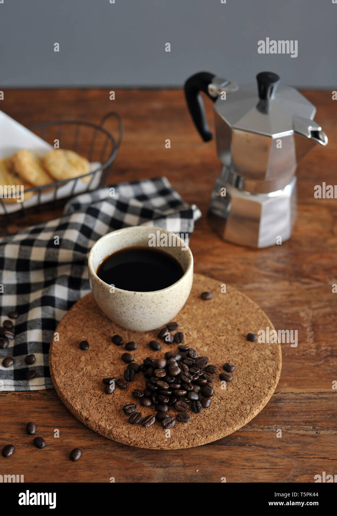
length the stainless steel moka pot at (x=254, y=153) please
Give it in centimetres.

17.3

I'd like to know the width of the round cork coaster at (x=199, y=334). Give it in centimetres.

20.1

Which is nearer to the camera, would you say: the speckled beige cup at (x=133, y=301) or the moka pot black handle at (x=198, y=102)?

speckled beige cup

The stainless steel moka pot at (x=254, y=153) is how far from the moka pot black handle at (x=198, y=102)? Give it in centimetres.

12.0

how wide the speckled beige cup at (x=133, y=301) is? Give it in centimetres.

9.3

